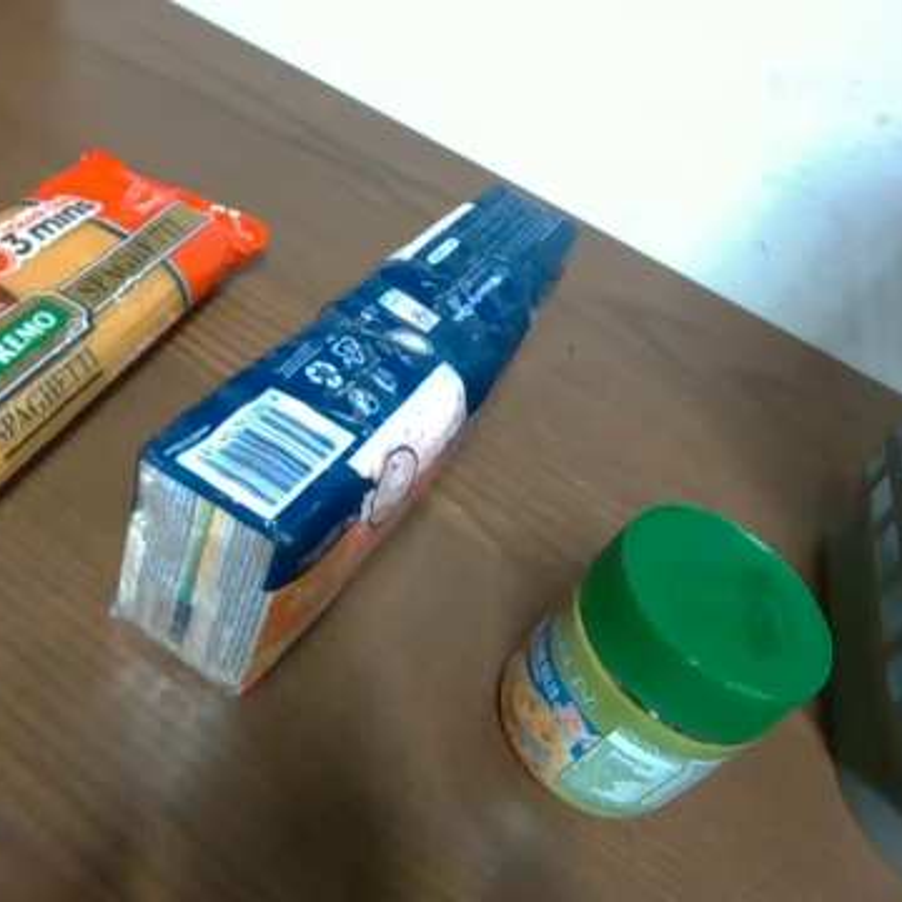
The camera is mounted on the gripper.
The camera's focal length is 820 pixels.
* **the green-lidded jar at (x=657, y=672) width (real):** 61 millimeters.
